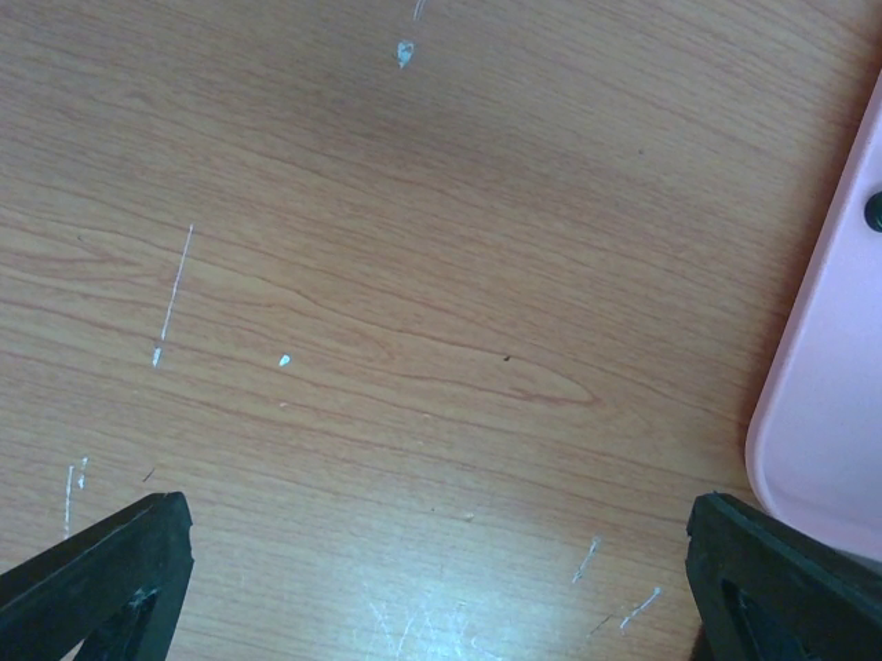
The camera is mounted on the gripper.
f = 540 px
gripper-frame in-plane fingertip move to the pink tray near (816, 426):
right by 0.14 m and down by 0.04 m
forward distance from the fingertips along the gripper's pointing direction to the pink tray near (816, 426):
0.10 m
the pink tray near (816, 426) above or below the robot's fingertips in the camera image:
above
